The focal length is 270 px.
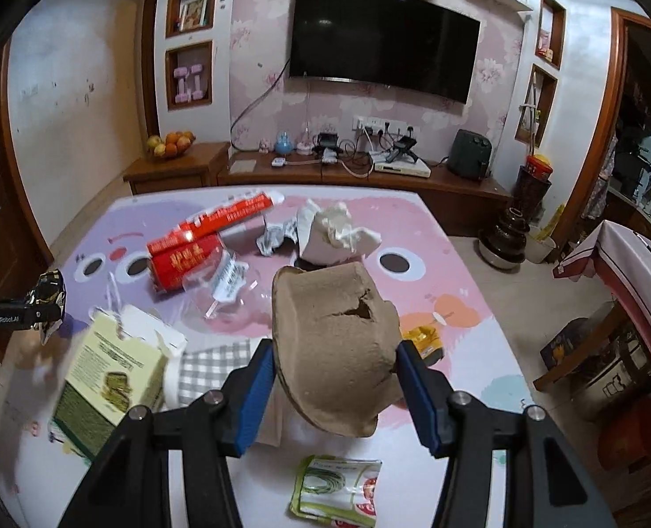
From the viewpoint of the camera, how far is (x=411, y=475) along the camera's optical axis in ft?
0.514

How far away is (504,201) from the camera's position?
55.47 inches

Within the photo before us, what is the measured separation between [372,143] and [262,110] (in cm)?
68.6

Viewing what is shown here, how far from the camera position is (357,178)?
128.1 centimetres

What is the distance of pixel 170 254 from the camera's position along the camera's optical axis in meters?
0.265

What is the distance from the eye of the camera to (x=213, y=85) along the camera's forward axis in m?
1.144

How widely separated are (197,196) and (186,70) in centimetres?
125.6

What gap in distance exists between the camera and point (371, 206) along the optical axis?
464mm

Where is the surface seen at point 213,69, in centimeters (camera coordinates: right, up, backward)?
(-61.0, 104.7, -108.5)

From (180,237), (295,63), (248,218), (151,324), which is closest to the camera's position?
(151,324)

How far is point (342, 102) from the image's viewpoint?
1.370 m

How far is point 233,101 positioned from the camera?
4.270 feet

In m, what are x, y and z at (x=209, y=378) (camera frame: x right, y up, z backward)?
(-0.084, -0.081, -0.168)

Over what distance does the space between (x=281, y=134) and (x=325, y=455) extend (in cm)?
158.5

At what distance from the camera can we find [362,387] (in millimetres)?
111

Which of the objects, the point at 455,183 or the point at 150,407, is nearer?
the point at 150,407

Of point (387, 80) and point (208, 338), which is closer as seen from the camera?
point (208, 338)

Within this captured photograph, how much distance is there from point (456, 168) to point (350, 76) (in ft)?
2.792

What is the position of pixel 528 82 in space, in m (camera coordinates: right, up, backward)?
(1.345, 1.258, -1.111)

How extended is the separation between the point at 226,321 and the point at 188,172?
1.057 meters

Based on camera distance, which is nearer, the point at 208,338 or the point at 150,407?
the point at 150,407

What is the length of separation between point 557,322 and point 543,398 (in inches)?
22.38

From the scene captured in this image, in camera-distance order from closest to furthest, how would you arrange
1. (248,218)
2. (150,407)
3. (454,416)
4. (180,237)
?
(454,416)
(150,407)
(180,237)
(248,218)
